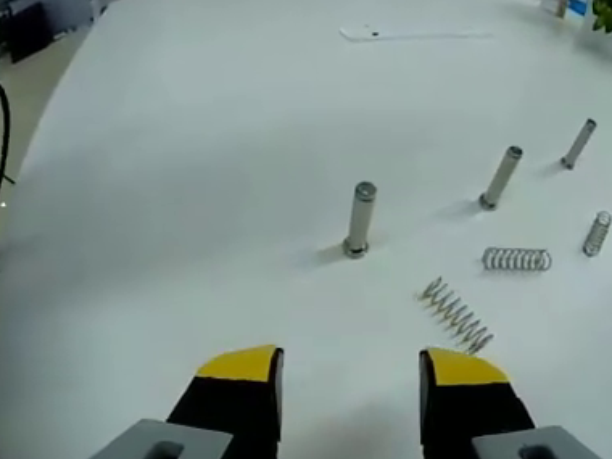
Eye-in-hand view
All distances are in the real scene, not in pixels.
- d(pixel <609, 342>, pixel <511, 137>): 225 millimetres
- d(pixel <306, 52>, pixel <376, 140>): 197 millimetres
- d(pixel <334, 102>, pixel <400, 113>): 68 millimetres
